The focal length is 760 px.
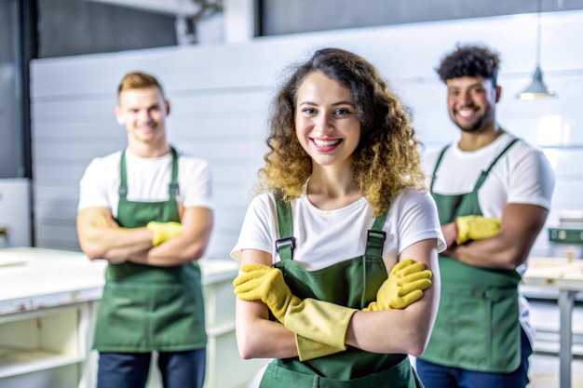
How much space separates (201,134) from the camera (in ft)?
16.8

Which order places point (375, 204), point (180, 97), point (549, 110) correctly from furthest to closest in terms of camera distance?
point (180, 97)
point (549, 110)
point (375, 204)

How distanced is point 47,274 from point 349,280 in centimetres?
228

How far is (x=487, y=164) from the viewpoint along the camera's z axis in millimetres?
2744

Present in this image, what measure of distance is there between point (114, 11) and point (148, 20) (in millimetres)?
273

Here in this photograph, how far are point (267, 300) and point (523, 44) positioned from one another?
2868 mm

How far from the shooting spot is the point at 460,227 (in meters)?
2.67

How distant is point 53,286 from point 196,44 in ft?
9.15

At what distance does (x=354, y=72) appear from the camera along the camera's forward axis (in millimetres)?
1804

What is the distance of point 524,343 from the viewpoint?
106 inches

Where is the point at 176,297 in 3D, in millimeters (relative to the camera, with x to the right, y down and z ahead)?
(-477, 429, 3156)

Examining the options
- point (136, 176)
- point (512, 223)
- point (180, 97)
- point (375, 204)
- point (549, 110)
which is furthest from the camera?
point (180, 97)

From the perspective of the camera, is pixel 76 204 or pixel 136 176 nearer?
pixel 136 176

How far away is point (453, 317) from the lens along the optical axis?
8.96ft

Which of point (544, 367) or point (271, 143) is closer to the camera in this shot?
point (271, 143)

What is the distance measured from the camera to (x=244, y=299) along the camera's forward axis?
178 cm

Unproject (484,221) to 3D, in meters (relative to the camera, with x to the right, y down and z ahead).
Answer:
(0.68, 0.10, 2.67)

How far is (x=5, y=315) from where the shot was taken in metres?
2.96

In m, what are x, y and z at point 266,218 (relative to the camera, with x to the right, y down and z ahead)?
(-0.06, 0.06, 1.85)

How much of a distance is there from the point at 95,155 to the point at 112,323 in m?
2.67

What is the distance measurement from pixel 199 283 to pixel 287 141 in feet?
4.83

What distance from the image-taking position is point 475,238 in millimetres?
2666
